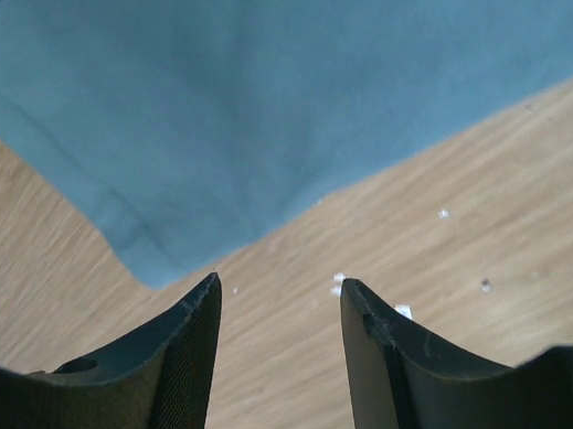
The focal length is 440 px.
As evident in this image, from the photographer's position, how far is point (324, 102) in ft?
0.599

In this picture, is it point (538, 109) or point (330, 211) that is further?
point (330, 211)

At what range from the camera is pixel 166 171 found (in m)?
0.213

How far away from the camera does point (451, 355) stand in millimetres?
79

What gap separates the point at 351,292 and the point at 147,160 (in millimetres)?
129

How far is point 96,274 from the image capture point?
263 mm

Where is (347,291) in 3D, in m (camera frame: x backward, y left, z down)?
(-0.134, -0.019, 0.024)

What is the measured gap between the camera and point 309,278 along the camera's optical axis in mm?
240

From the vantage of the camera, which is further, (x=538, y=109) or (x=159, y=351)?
(x=538, y=109)

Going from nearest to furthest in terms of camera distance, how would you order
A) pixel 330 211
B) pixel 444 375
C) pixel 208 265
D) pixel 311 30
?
pixel 444 375, pixel 311 30, pixel 330 211, pixel 208 265

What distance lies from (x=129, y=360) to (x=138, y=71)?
0.469ft

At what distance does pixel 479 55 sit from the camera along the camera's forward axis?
0.163 metres

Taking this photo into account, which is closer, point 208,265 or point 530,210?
point 530,210

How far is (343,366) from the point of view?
281 millimetres

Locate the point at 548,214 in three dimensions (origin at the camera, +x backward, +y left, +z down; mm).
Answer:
(-197, -121, 0)

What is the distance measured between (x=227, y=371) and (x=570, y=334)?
21.6 centimetres

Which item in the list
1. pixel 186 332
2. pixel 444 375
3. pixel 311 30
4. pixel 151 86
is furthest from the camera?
pixel 151 86

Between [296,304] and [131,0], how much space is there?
17.2 cm

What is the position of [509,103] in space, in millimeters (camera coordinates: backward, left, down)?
(-172, -89, -44)

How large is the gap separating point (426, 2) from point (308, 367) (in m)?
0.224

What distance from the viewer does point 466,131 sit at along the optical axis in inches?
7.12

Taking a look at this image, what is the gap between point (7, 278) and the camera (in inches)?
10.91

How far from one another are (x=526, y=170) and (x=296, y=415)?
239 millimetres
